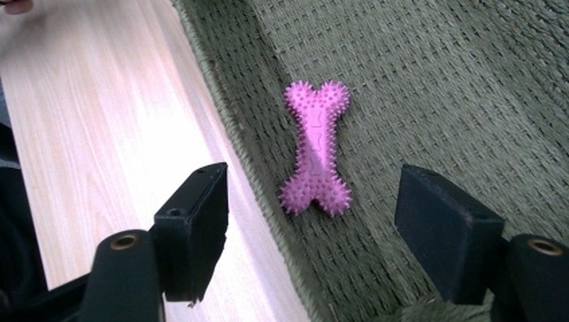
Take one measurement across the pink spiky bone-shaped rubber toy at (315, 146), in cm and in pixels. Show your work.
True span ~ 9.3 cm
Edges: (315, 91), (315, 199)
Span in pixels = 199 - 91 = 108 px
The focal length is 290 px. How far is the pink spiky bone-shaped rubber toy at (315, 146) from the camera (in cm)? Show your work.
Distance = focal length * true span / span in pixels = 290 * 9.3 / 108 = 25.0 cm
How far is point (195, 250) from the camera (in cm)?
7.1
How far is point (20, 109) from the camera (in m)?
0.334
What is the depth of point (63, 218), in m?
0.295
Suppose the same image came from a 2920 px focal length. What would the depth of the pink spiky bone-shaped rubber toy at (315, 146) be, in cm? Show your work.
Distance = focal length * true span / span in pixels = 2920 * 9.3 / 108 = 251.4 cm
